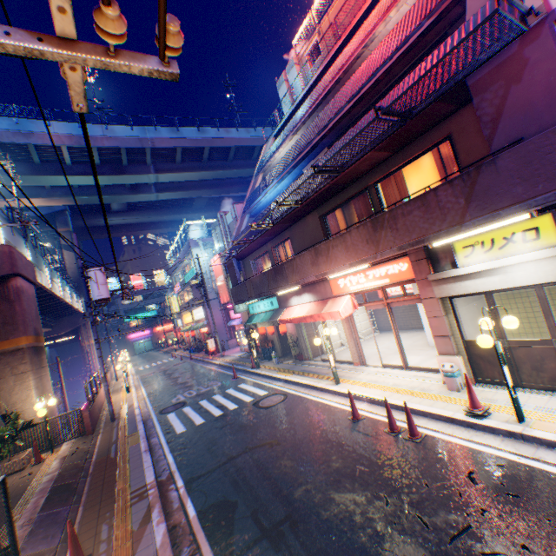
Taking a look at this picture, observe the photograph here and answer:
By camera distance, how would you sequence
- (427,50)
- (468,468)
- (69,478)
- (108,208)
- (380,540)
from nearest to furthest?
(380,540) < (468,468) < (69,478) < (427,50) < (108,208)

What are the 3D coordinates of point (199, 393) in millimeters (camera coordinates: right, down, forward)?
(-4501, 6589, 15914)

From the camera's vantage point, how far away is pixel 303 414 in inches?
370

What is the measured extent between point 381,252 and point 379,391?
15.0 ft

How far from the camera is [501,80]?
544cm

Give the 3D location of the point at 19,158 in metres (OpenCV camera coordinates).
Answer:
(-26.51, -12.25, 28.52)

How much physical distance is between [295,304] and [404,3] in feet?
43.5

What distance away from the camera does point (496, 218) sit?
584 centimetres

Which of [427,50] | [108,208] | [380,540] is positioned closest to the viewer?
[380,540]

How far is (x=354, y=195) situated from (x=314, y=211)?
7.83 ft

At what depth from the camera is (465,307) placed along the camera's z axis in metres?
8.95

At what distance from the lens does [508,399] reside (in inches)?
265

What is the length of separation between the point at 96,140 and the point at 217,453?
112 feet

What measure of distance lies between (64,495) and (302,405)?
732cm

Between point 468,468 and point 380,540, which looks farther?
point 468,468

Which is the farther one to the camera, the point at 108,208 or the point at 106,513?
the point at 108,208

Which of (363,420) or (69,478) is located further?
(69,478)

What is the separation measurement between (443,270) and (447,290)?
601 mm

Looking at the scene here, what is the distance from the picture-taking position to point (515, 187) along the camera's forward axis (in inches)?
215

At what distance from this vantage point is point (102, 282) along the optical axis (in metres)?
14.2

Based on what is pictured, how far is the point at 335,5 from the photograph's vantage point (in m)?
16.4

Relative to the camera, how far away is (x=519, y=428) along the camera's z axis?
558cm

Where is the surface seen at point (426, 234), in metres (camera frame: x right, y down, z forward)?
(3.82, -1.10, 7.13)
